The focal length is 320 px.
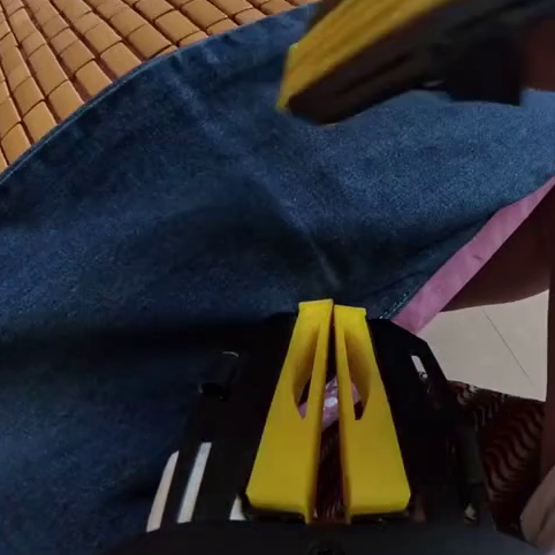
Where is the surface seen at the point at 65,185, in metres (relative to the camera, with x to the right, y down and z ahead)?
(-0.132, -0.057, 0.176)

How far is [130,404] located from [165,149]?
14.3 cm

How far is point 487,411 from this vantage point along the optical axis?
1.143 feet

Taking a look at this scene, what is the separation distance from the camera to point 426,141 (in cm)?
18.8

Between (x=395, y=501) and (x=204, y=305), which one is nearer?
(x=395, y=501)

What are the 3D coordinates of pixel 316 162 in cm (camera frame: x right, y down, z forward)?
(2.1, -6.7, 18.3)

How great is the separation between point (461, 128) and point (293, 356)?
7.91 inches

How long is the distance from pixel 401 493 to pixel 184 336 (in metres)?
0.135

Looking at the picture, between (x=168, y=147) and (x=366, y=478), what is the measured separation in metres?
0.190

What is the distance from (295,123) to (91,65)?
0.183m

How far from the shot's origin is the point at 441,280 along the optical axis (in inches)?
8.46

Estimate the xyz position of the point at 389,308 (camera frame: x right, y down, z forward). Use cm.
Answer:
(6.7, 1.8, 18.5)

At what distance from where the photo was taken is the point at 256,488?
0.197 ft

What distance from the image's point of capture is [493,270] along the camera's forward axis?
386 millimetres

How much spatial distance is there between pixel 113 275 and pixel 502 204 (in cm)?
24.9

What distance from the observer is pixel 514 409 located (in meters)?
0.311

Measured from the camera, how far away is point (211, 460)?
0.067m

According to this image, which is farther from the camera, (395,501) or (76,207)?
(76,207)

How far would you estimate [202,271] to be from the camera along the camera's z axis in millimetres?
171

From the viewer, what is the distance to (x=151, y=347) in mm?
165

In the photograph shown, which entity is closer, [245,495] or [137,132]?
[245,495]
